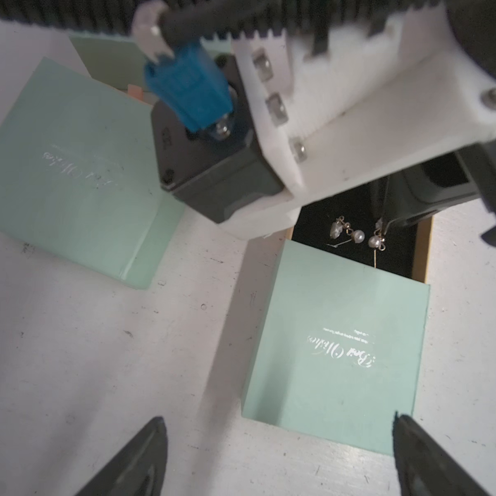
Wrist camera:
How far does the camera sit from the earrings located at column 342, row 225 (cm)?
Roughly 19.0 centimeters
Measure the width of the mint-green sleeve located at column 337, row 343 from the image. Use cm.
Roughly 9.4 centimeters
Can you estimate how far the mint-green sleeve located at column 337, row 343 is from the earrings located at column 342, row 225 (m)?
Roughly 0.076 meters
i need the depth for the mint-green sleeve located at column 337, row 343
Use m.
Roughly 0.153 meters
